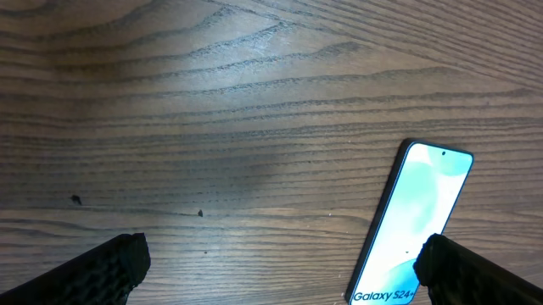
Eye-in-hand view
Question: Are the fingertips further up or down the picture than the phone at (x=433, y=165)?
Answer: down

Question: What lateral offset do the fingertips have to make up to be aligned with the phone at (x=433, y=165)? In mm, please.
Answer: right by 128

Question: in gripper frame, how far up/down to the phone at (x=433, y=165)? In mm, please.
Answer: down by 33

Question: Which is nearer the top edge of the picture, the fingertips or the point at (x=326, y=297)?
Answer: the fingertips

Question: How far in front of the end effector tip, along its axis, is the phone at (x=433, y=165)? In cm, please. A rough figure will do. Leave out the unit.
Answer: 12

